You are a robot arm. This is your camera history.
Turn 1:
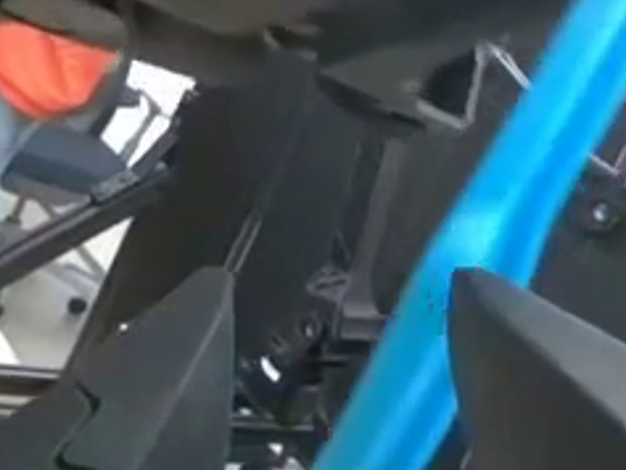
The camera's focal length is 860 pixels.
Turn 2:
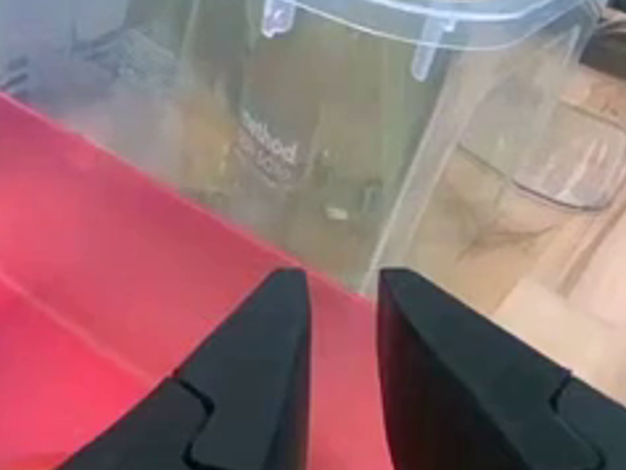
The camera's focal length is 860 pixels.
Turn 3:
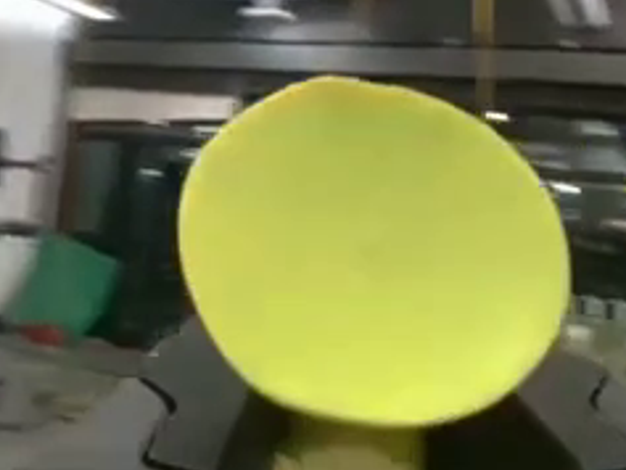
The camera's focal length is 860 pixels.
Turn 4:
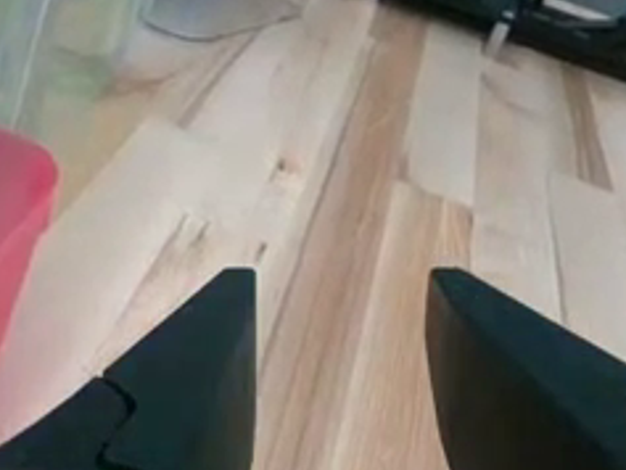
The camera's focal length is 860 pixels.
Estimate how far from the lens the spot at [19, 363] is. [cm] About 29.1 centimetres.
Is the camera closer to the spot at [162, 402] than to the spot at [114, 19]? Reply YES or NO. YES
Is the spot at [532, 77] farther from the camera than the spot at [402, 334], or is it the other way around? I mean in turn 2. Looks like the spot at [532, 77].
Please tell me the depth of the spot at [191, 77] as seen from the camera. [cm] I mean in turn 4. Its depth is about 49.9 centimetres.
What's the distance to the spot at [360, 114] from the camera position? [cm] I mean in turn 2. I'd say 22.4 centimetres.
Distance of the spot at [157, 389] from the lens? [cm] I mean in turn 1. Looks like 7.2 centimetres.
